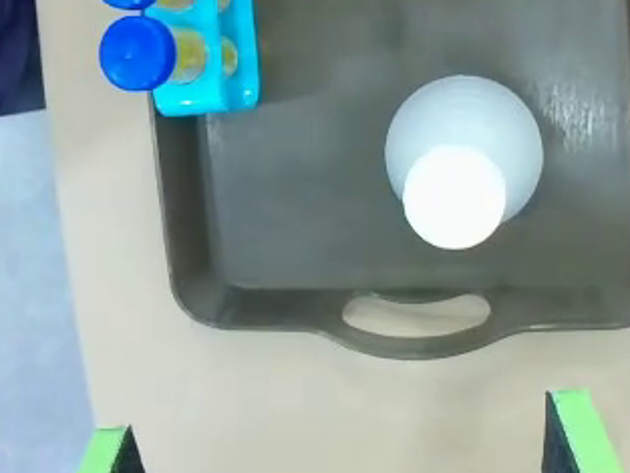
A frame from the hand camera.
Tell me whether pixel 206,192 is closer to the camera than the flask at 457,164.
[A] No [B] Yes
A
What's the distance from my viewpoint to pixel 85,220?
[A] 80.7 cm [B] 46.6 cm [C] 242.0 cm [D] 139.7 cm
B
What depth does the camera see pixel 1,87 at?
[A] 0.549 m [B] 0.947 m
A
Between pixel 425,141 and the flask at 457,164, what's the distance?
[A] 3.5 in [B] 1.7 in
B
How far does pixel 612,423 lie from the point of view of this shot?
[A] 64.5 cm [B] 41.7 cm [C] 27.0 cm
B
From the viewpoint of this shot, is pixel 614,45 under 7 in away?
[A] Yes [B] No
B
